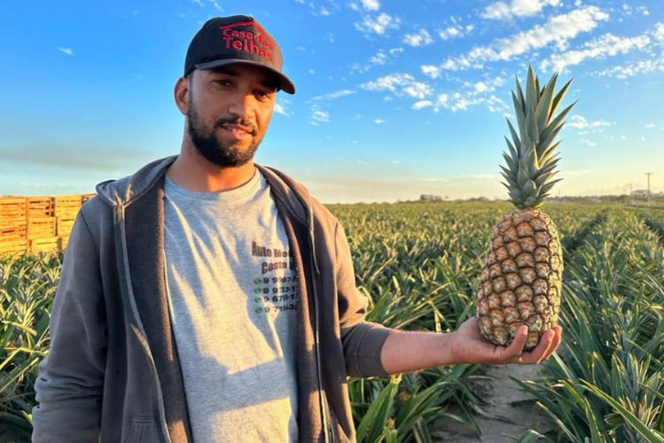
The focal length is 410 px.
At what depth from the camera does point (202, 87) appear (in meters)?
1.58

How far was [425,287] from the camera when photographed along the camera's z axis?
18.4ft

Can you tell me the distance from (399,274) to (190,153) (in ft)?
16.7

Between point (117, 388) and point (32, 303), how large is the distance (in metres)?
3.08

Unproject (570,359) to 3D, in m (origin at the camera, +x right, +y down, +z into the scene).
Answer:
(2.14, 1.24, 3.66)

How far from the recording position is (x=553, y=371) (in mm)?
3477

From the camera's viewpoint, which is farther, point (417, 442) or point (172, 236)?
point (417, 442)

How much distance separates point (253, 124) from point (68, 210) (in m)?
13.8

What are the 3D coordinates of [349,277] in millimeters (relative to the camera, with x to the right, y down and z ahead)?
(80, 255, 1846)

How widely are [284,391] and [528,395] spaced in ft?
11.6

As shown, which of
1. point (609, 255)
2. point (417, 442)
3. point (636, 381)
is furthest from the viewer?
point (609, 255)

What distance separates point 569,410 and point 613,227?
46.2ft

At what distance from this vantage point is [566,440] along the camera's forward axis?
3170mm

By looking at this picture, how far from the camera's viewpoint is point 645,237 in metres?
10.5

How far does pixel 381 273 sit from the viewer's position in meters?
6.35

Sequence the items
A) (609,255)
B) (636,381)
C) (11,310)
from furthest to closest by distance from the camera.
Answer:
(609,255) → (11,310) → (636,381)

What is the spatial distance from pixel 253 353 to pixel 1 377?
92.5 inches

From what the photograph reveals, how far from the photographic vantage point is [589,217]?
83.5 ft

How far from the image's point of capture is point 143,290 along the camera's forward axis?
1467mm

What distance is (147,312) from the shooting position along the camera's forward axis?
1.46 metres

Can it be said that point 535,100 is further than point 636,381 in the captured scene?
No

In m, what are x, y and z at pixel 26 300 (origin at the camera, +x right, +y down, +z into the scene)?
(-2.81, 0.73, 3.74)

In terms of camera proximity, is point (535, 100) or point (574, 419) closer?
point (535, 100)
